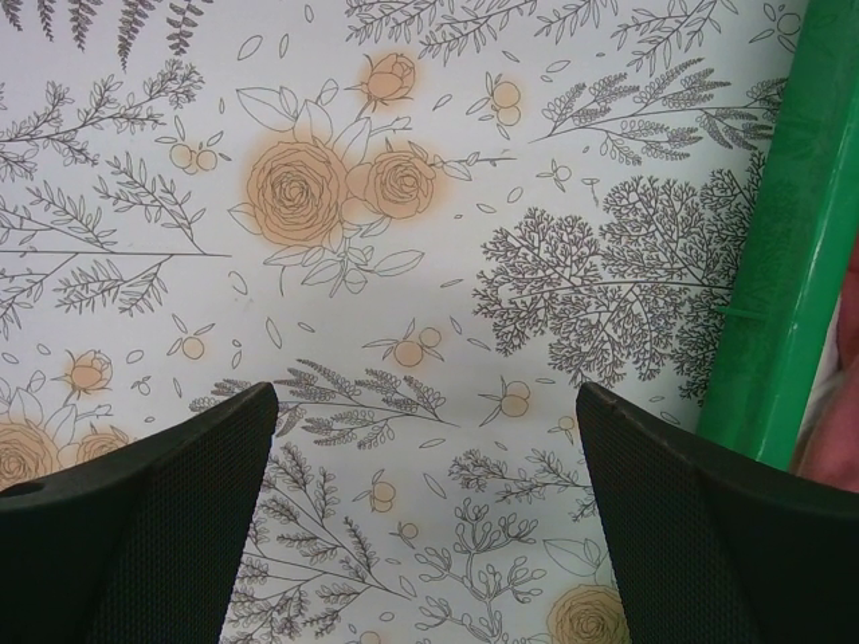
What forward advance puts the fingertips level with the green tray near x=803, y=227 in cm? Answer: 3.6 centimeters
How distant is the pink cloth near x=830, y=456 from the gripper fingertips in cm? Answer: 12.9 centimeters
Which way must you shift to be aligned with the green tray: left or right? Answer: right
